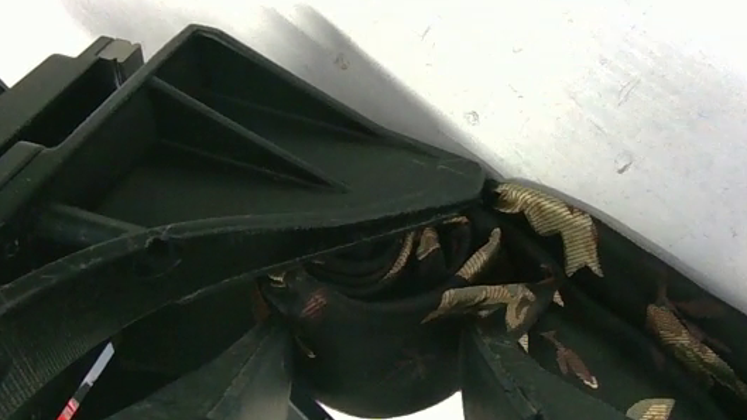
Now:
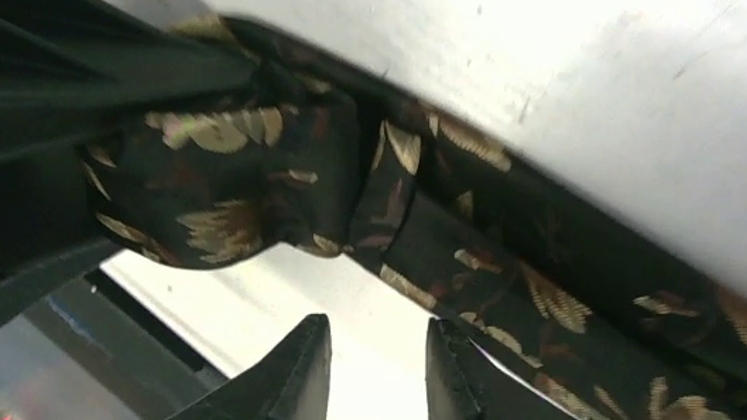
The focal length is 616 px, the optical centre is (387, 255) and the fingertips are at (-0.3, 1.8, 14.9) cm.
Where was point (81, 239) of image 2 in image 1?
[240, 334]
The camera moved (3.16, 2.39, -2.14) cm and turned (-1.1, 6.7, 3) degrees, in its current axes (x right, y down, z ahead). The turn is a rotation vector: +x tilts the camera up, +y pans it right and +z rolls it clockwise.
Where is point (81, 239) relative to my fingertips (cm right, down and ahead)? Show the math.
Same point in image 1: (240, 334)
Lens distortion: small
With the camera's turn undone = (240, 334) rotated by (1.1, -6.7, -3) degrees = (166, 334)
Parallax in y = 334 - 239 = 95 px
Pixels from centre = 334 - 255 = 79 px
Depth = (focal length * move down - pixels from centre * move ahead) / parallax = (616 * 2.39 - 79 * (-2.14)) / 95 = (1472.24 - (-169.06)) / 95 = 1641.3 / 95 = 17.3 cm
Right of the camera = (x - centre x) * depth / focal length = (81 - 387) * 17.3 / 616 = -8.6 cm
Down from the camera = (y - centre y) * depth / focal length = (239 - 255) * 17.3 / 616 = -0.4 cm
From the fingertips = (right, down, depth) - fingertips = (-8.6, -0.4, 17.3) - (-0.3, 1.8, 14.9) = (-8.3, -2.2, 2.4) cm
Between the fingers? no
